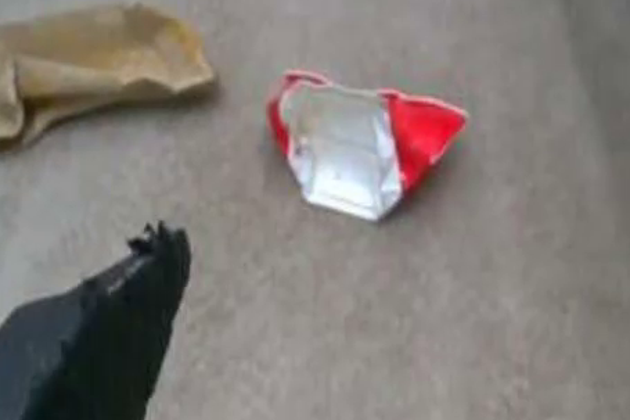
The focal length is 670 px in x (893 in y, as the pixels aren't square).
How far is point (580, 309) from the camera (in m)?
0.476
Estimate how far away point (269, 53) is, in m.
0.625
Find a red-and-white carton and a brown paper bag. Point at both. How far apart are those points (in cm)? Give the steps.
Red-and-white carton: at (362, 143), depth ≈ 49.9 cm
Brown paper bag: at (93, 67), depth ≈ 54.7 cm
Offset across the image ≈ 23.0 cm
Depth offset = 54.7 - 49.9 = 4.8 cm
Straight-line distance = sqrt(offset across the image^2 + depth offset^2) = sqrt(23.0^2 + 4.8^2) = 23.5 cm
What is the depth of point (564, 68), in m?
0.626
